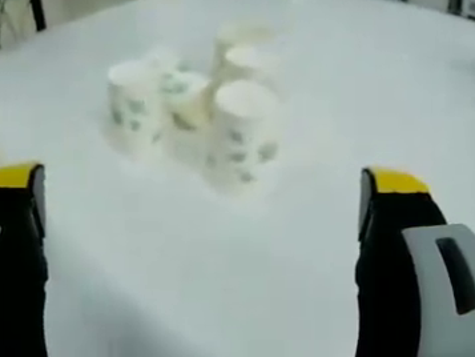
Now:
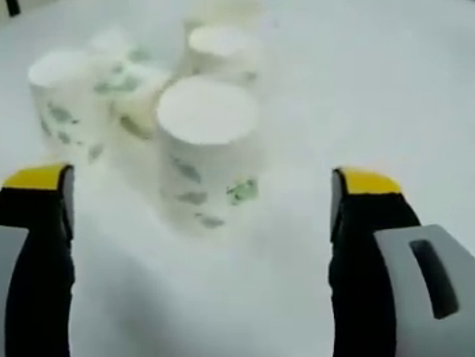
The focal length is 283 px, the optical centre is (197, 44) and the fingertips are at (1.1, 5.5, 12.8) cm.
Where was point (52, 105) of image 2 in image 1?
[129, 100]
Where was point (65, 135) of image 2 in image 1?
[137, 123]
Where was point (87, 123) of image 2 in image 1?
[152, 115]
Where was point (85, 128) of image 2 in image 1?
[151, 119]
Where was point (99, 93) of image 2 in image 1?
[158, 94]
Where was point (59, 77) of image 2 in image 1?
[133, 80]
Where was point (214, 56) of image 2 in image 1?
[249, 68]
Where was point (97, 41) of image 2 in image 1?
[152, 54]
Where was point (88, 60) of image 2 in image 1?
[150, 68]
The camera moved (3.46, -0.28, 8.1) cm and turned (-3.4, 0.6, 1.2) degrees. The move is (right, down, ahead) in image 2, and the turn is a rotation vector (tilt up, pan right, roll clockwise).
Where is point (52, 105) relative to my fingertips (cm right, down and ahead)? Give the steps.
Same point in image 1: (129, 100)
Lens distortion: too large to triangulate
Depth by eye ≈ 16.1 cm
Right of the camera ≈ -9.3 cm
Down from the camera ≈ 4.0 cm
Offset = (right, down, depth) − fingertips = (-9.3, 4.0, 16.1) − (1.1, 5.5, 12.8) = (-10.4, -1.5, 3.3) cm
Between the fingers? no
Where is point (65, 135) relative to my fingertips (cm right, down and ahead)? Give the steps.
Same point in image 1: (137, 123)
Lens distortion: too large to triangulate
Depth by eye ≈ 17.1 cm
Right of the camera ≈ -9.0 cm
Down from the camera ≈ 6.2 cm
Offset = (right, down, depth) − fingertips = (-9.0, 6.2, 17.1) − (1.1, 5.5, 12.8) = (-10.1, 0.7, 4.3) cm
Between the fingers? no
